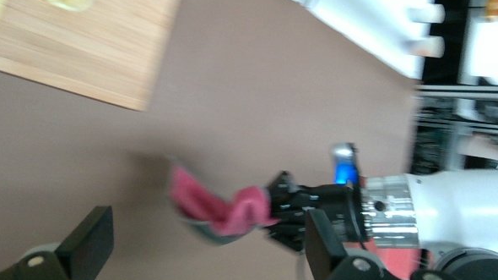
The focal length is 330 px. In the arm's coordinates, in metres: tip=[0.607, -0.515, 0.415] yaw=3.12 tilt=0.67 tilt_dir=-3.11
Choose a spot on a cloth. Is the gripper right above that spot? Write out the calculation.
Cloth: at (211, 205)
Going straight down, the gripper lands at: (54, 136)
Offset right in the picture ~ 0.144 m
Offset up in the picture ~ -0.083 m
Picture right, in the arm's axes = (cos(yaw), sin(yaw)) = (cos(3.12), sin(3.12)) = (-1.000, 0.022)
Picture up, in the arm's axes = (-sin(yaw), cos(yaw)) = (-0.022, -1.000)
Move = offset right * picture right + offset up * picture up = 0.144 * (-1.000, 0.022) + (-0.083) * (-0.022, -1.000) = (-0.142, 0.086) m
New position = tip + move = (0.607, -0.515) + (-0.142, 0.086) = (0.465, -0.429) m
Distance to move = sqrt((-0.142)**2 + 0.086**2) = 0.166 m
Lined up (within 0.02 m)? 0.166 >= 0.02, so no
